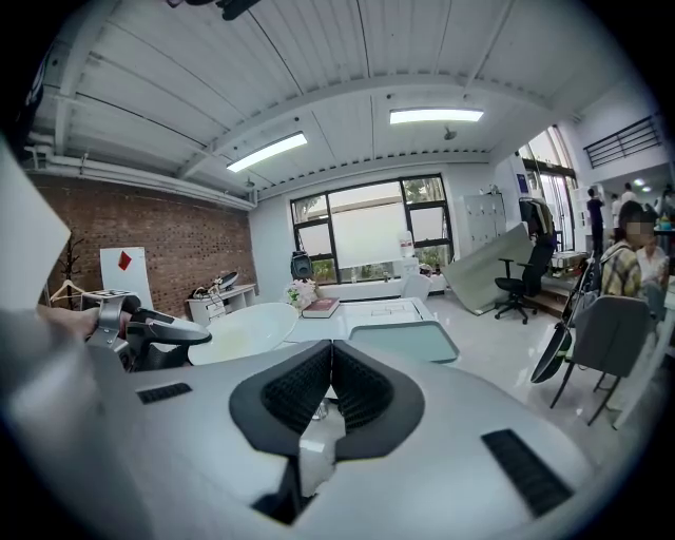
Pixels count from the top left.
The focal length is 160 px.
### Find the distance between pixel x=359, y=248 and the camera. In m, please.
3.515

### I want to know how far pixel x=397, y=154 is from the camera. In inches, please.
107.1

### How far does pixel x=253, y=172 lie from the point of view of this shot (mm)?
2694

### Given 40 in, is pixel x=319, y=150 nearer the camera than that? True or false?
False.

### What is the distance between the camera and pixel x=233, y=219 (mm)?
3325

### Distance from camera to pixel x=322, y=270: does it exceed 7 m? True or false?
False.

